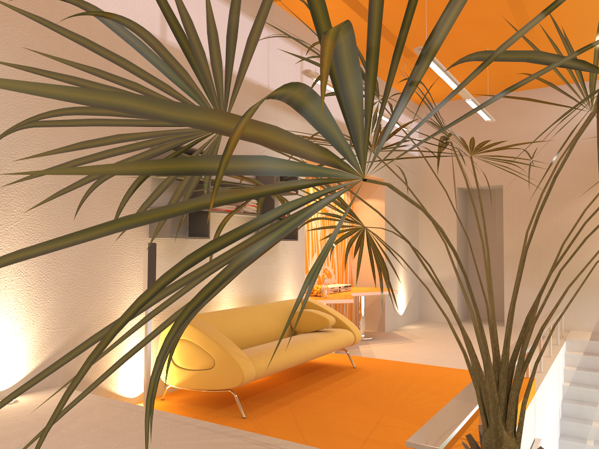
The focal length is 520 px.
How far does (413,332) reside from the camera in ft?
28.8

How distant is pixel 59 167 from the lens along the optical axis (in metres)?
1.53

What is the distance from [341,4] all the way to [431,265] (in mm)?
5705

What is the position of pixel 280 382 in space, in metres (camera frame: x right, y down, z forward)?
(-0.18, 1.50, 4.92)

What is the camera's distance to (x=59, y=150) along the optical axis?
4.80ft

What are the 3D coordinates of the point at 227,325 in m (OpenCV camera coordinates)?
(-0.64, 0.91, 4.66)

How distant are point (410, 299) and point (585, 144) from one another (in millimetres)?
4055

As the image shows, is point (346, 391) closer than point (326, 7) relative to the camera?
No

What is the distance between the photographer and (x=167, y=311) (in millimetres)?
4554

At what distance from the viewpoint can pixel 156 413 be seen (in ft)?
10.1

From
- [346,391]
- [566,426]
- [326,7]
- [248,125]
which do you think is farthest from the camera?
[566,426]

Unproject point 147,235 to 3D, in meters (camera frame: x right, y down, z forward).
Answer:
(-1.29, 0.09, 4.38)

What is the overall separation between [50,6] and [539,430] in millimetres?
5831

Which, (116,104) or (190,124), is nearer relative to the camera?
(116,104)

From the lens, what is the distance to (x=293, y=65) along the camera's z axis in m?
6.43

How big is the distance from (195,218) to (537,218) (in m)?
3.61

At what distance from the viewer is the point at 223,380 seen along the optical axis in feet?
12.9

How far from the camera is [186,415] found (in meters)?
3.96

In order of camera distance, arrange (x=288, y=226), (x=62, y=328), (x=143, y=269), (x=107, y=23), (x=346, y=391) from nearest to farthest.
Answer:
(x=288, y=226), (x=107, y=23), (x=62, y=328), (x=143, y=269), (x=346, y=391)

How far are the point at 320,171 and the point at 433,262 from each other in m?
9.83

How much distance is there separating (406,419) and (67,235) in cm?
386

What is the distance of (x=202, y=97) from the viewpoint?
1455 mm

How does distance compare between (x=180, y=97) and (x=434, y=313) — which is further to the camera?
(x=434, y=313)
